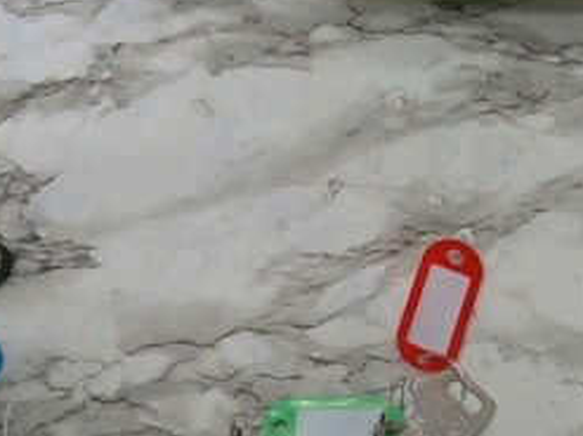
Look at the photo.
If some code reports x(the green tag at pixel (315, 427)) > x(the red tag at pixel (447, 286)) for this photo, which way across the image, left or right, does its x-axis run? left
If this image had been mistakenly mirrored left-to-right, on which side of the green tag at pixel (315, 427) would the red tag at pixel (447, 286) appear, right or left? left
